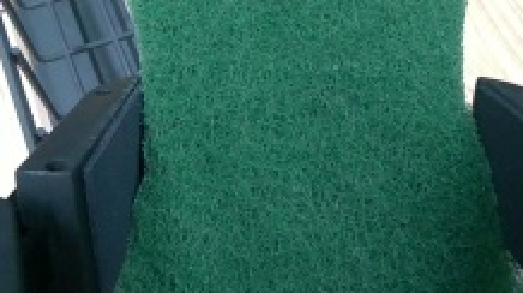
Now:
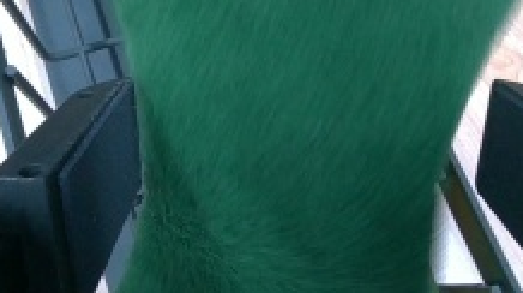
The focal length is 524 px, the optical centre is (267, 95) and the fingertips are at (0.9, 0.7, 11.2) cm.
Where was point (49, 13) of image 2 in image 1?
[56, 80]
